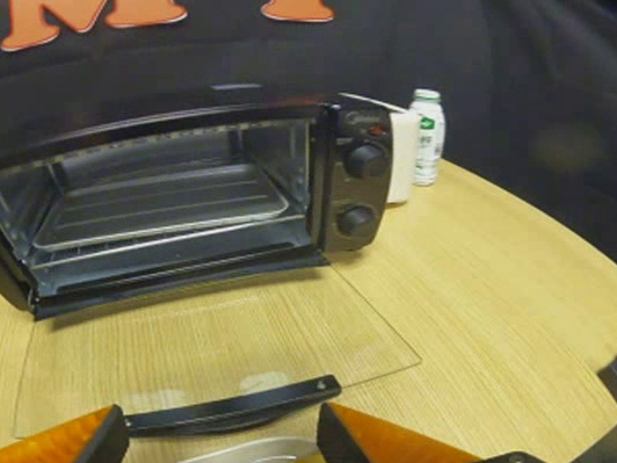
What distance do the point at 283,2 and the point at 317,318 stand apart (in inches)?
30.96

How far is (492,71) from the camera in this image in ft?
3.153

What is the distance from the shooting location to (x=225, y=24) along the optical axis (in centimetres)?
70.4

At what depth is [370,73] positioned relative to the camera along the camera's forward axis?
2.921 feet

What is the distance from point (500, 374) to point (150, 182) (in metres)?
0.480

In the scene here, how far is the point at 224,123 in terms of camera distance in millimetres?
273

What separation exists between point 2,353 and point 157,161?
14.36 inches

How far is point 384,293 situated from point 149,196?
299mm

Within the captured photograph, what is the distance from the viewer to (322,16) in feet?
2.538

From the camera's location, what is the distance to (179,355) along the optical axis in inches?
11.15

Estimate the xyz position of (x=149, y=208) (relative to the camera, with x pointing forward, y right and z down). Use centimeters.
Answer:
(39.8, -17.6, -3.4)

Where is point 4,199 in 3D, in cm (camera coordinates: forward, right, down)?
(26.5, -27.0, -4.6)

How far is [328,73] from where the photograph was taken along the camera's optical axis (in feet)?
2.819

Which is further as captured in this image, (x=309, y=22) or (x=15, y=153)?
(x=309, y=22)

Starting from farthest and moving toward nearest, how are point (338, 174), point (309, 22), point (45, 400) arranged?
point (309, 22)
point (338, 174)
point (45, 400)

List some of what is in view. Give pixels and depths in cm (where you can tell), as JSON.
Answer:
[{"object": "glass door", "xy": [212, 339]}, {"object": "toaster oven", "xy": [166, 200], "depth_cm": 41.9}, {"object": "small white bottle", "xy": [427, 136]}]

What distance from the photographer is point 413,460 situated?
9.3 cm

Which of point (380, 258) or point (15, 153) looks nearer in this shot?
point (15, 153)
